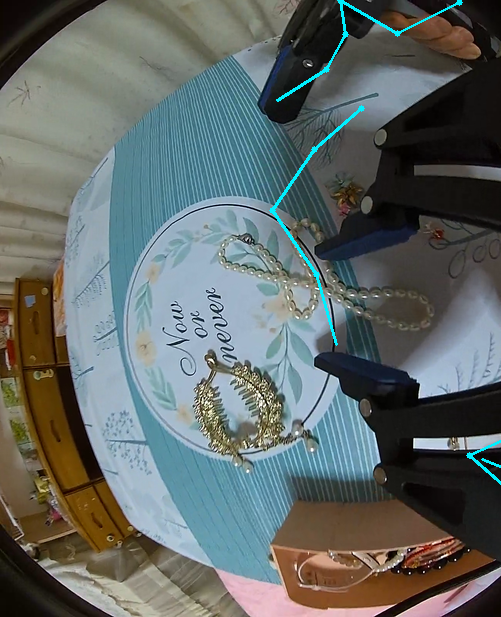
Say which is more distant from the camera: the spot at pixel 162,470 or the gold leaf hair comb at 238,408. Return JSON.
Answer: {"answer": "spot at pixel 162,470"}
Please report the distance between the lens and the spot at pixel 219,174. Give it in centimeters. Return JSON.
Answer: {"answer_cm": 16.7}
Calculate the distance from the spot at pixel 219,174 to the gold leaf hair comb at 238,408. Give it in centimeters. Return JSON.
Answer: {"answer_cm": 17.8}
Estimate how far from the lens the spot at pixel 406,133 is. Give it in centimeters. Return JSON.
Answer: {"answer_cm": 4.9}
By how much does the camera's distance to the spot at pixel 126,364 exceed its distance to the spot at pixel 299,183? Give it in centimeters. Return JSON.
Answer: {"answer_cm": 7.4}
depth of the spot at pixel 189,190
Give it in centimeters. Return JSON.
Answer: {"answer_cm": 18.0}
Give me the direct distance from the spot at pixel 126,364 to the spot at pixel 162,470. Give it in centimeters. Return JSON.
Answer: {"answer_cm": 12.1}
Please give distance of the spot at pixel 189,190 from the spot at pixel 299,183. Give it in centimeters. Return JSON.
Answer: {"answer_cm": 9.9}
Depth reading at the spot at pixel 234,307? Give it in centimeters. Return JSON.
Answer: {"answer_cm": 15.6}
